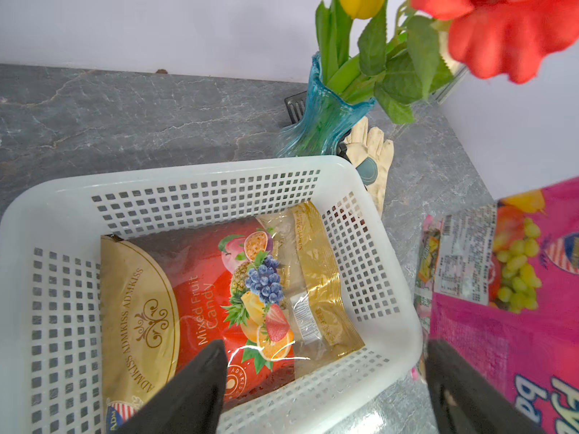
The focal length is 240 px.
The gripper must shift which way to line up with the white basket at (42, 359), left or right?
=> left
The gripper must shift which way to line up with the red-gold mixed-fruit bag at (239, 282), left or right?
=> left
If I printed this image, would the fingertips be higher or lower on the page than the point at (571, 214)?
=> lower
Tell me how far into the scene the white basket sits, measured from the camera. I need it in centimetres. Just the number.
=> 18.4
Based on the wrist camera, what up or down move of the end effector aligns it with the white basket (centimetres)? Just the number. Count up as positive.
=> -8.7
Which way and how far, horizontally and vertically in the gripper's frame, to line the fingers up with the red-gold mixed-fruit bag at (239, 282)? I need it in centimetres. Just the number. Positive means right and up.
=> -9.5, -10.2
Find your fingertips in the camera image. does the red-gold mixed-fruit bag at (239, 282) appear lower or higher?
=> higher
